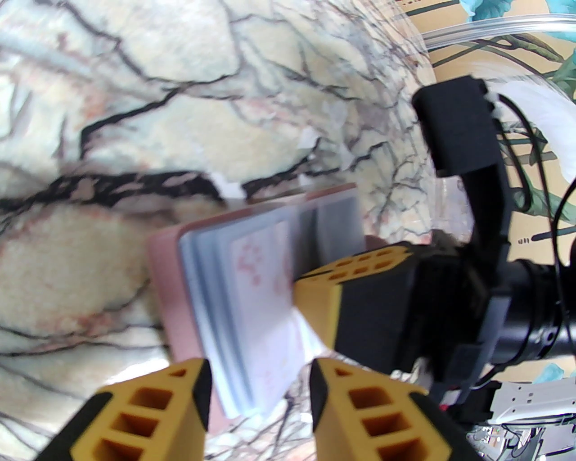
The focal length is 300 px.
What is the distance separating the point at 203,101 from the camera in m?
0.14

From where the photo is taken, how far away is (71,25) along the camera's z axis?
91 mm

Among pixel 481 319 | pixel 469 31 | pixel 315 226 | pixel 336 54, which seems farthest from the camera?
pixel 469 31

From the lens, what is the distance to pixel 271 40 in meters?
0.18

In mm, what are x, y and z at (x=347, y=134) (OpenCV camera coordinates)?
(71, -74, 237)

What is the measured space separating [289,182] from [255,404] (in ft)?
0.42

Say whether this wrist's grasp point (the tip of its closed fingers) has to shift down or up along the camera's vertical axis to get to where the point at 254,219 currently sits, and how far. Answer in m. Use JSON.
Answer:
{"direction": "up", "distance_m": 0.047}

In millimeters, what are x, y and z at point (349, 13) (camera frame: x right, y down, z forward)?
(103, -247, 277)

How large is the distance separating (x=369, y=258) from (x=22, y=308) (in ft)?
0.56

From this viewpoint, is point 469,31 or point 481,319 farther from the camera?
point 469,31

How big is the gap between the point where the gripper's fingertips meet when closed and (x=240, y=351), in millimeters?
33

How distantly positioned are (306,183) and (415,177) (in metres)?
0.24

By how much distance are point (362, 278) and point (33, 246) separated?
0.14 meters

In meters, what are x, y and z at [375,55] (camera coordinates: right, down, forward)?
(0.142, -0.208, 0.311)

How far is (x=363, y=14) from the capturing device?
0.31m

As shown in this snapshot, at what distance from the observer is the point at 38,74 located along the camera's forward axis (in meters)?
0.09

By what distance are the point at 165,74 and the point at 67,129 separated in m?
0.06

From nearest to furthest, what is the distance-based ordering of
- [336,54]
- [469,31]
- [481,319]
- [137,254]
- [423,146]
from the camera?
[481,319] → [137,254] → [336,54] → [423,146] → [469,31]

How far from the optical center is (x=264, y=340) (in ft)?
0.46

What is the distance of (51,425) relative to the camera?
78mm

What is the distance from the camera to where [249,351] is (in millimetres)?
127

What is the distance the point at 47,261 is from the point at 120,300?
3.5 cm

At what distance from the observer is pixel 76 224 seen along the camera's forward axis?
0.10 m

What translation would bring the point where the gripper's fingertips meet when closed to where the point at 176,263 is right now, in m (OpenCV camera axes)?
(-0.029, -0.030, 0.023)

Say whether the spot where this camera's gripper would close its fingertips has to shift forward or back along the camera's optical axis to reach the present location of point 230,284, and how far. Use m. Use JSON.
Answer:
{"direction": "forward", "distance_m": 0.029}

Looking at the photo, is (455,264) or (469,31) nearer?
(455,264)
